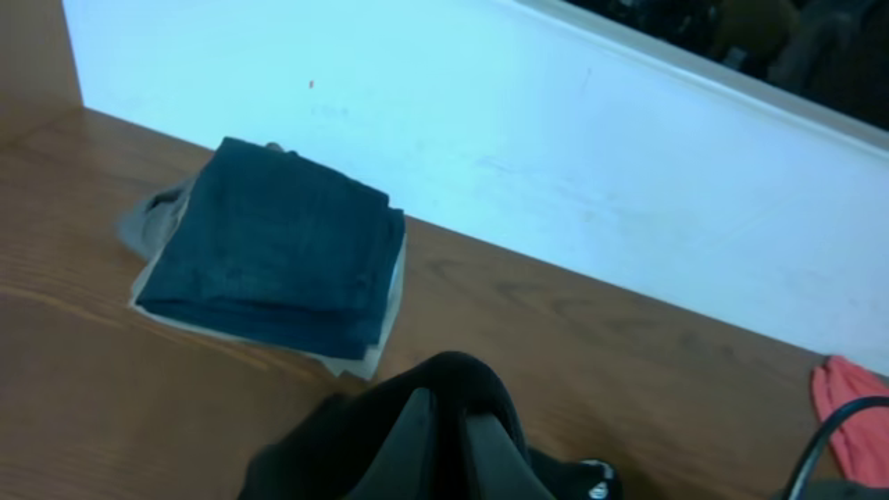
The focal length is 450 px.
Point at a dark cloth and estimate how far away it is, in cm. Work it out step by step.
Location: (272, 272)
Endpoints: (181, 222), (390, 277)
Size in pixels = sqrt((390 - 181)**2 + (277 - 222)**2) = 216 px
Physical size ~ 23.7 cm
Depth = focal length * physical size / size in pixels = 450 * 23.7 / 216 = 49.4 cm
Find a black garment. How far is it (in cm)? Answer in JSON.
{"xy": [474, 393], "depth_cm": 8.9}
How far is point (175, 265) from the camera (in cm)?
44.3
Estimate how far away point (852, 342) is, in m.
0.827
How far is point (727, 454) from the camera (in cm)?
61.0
